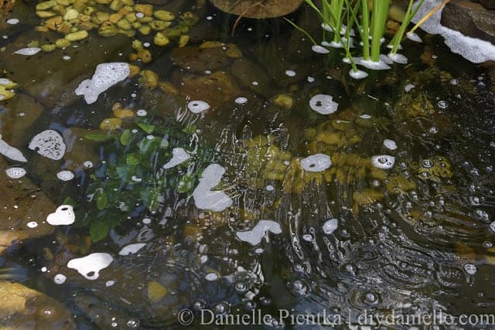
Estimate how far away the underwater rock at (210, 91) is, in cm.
239.6
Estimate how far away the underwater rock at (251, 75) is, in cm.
247.5
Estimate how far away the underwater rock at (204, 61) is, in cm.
256.6
